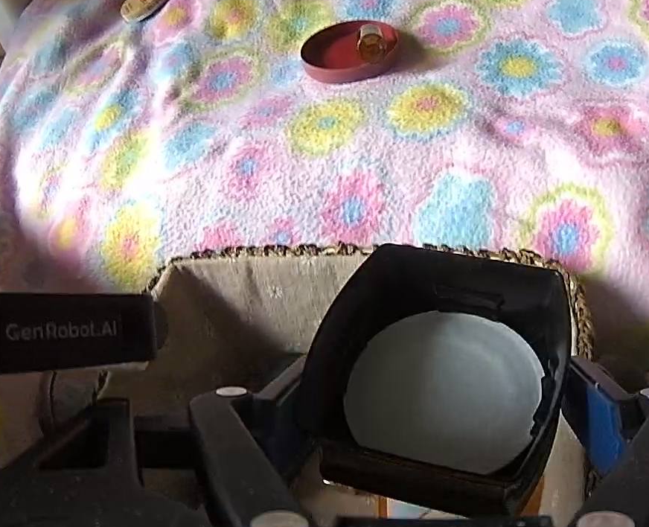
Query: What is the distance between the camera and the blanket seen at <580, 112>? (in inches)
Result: 11.7 inches
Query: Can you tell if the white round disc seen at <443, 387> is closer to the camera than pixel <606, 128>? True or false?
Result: True
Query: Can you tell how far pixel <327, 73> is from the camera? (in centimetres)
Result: 37.4 centimetres
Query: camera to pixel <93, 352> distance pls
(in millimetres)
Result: 130 millimetres
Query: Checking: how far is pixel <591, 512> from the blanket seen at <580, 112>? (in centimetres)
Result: 29.6 centimetres
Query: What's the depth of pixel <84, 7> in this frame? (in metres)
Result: 0.528 metres
